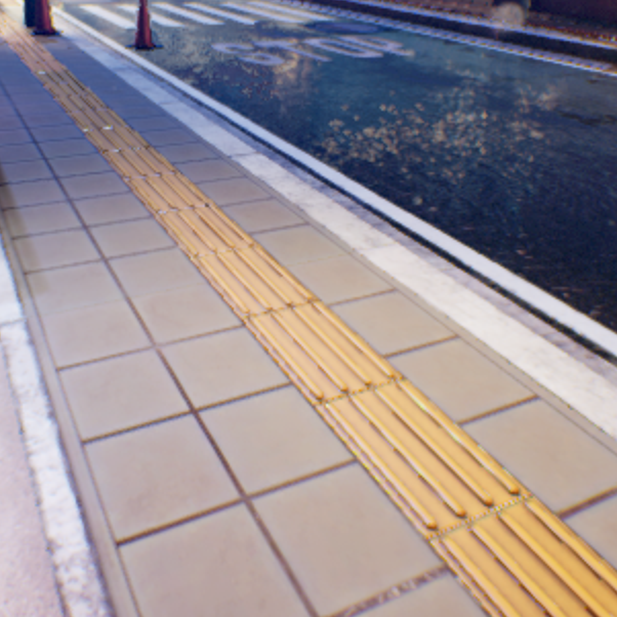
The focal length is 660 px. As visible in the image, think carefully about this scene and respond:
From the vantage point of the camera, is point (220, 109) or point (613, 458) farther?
point (220, 109)

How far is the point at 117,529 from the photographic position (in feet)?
5.30

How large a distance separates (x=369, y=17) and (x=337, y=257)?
34.7ft

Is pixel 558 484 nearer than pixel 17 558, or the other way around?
pixel 17 558

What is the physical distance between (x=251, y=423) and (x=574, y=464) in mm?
876

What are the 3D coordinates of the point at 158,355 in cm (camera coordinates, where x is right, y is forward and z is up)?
(-50, 218, -14)

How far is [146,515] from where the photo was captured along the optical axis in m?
1.66

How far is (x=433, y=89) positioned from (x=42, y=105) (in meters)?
4.09

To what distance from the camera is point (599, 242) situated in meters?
3.76

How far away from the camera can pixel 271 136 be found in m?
5.05

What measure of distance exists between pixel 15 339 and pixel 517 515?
5.20 ft

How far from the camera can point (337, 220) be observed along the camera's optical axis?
10.6 feet

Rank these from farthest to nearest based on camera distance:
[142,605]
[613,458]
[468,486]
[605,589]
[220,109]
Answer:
[220,109], [613,458], [468,486], [605,589], [142,605]

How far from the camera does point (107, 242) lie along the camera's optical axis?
282 cm

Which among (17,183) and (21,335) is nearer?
(21,335)

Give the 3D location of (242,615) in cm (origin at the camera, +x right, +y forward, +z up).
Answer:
(-15, 149, -61)

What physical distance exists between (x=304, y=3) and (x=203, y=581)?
47.0 ft

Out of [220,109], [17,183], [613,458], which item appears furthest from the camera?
[220,109]

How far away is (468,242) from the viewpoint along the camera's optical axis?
11.9ft

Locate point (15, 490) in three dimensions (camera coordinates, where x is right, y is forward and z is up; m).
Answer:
(-0.74, 1.67, -0.44)

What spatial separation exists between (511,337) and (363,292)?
55 cm

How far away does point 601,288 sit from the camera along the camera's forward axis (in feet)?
10.9

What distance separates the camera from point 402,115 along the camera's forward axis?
583 cm
